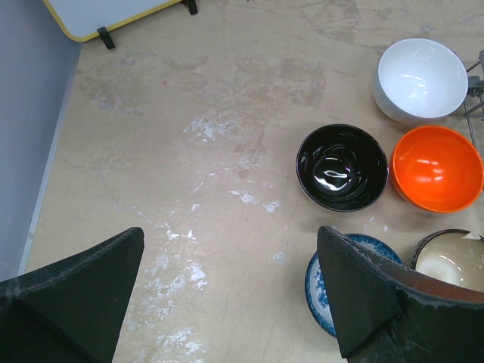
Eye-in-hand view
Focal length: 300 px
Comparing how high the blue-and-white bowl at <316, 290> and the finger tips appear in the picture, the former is lower.
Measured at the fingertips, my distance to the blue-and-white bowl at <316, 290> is 25 centimeters.
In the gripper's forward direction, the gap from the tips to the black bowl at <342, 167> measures 20 centimeters.
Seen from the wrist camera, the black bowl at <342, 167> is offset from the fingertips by 14 centimeters to the right.
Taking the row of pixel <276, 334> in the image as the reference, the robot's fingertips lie above it.
